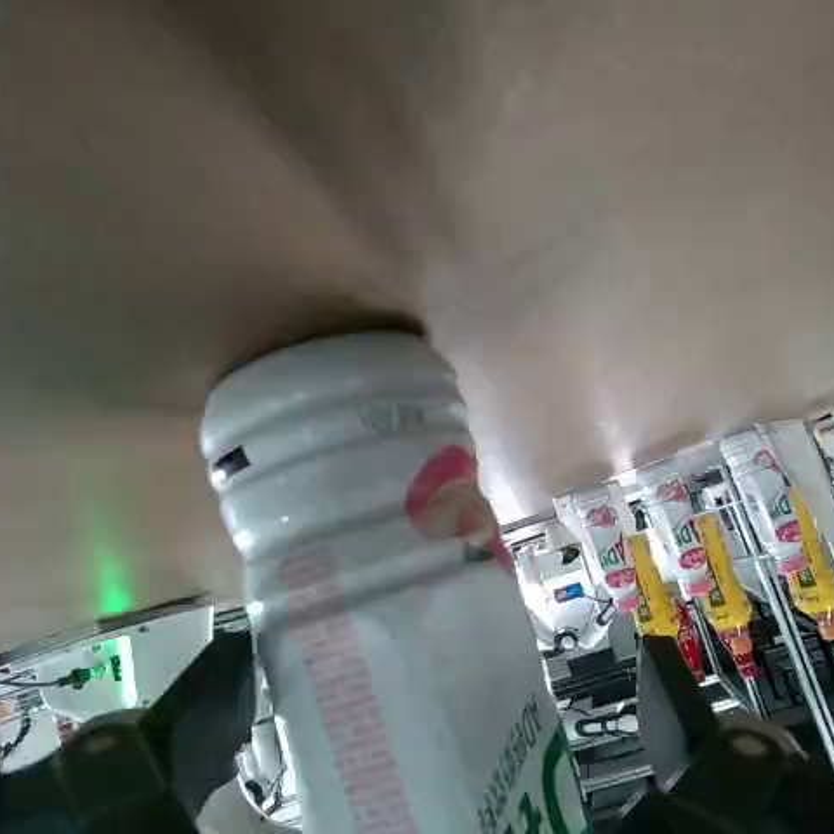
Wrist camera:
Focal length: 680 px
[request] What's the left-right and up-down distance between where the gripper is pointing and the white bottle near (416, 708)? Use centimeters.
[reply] 0.5 cm to the left; 0.2 cm down.
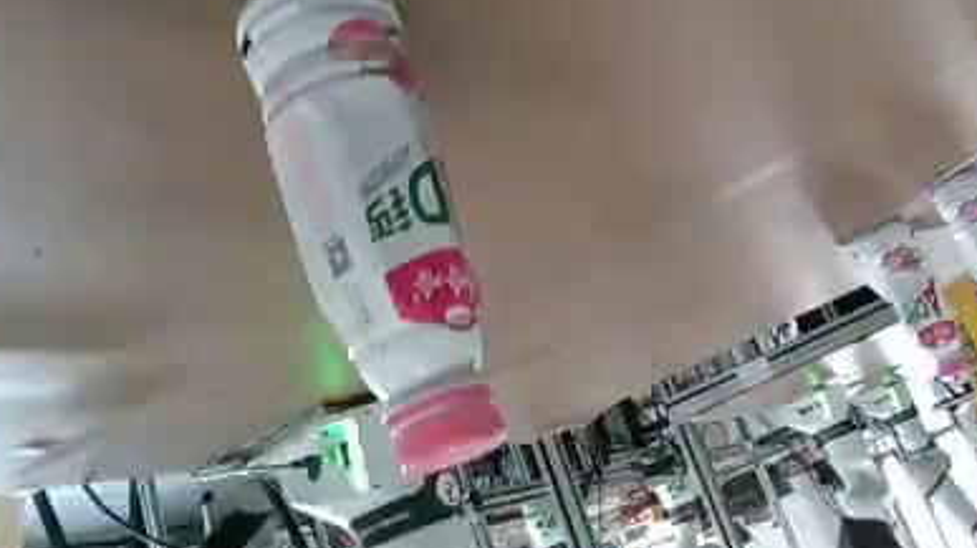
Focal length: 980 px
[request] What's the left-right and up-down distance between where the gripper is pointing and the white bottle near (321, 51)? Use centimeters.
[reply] 10.8 cm to the left; 8.5 cm up.
